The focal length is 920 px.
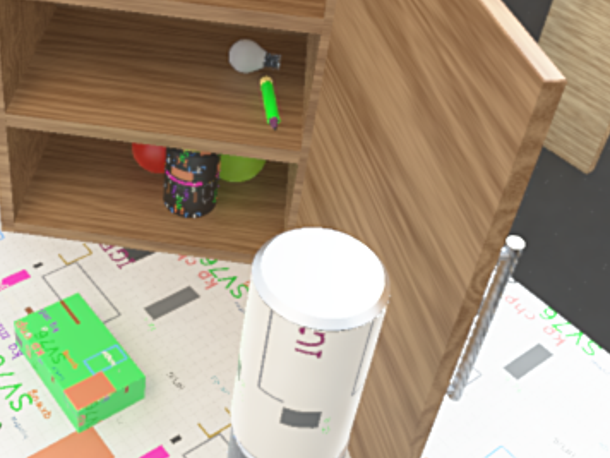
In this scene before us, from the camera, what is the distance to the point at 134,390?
2.830ft

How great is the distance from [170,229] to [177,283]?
0.235 ft

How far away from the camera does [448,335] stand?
0.646m

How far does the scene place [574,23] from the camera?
263.4cm

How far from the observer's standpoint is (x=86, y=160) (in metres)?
1.102

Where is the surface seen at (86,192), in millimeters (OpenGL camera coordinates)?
(-255, 41, -1059)

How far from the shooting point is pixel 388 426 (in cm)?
77.1

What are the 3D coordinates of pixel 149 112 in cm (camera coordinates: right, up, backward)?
(-16.0, 12.0, -93.9)

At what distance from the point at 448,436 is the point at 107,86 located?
0.492 m

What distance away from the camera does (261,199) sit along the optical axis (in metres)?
1.095

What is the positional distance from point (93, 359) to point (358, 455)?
0.849 ft

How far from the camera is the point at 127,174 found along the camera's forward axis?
1.094 meters

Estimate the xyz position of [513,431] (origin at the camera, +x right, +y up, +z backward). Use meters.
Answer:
(0.197, -0.192, -0.927)

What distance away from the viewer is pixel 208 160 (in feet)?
3.264

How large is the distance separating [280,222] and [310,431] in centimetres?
60.7

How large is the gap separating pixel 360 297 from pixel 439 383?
267 millimetres

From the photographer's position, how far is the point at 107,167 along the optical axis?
109.8 cm

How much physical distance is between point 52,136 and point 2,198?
0.167 meters
